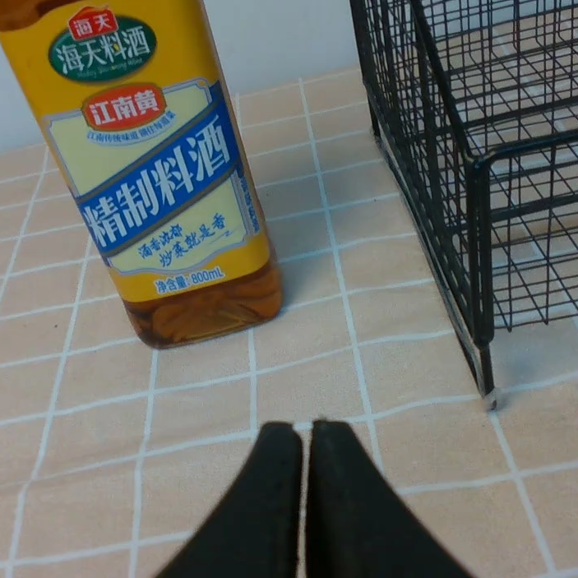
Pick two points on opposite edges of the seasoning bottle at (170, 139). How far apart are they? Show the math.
True size ~ 7.8 cm
Endpoints: (61, 171), (236, 121)
Size in the image = sqrt((236 - 61)**2 + (171 - 121)**2) = 182 px
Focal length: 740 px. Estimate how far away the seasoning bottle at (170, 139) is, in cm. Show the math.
Distance = focal length * true size / size in the image = 740 * 7.8 / 182 = 31.7 cm
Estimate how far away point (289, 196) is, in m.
0.476
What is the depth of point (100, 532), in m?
0.315
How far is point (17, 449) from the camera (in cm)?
35.8
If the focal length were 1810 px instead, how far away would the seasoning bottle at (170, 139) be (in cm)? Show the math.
Distance = focal length * true size / size in the image = 1810 * 7.8 / 182 = 77.6 cm
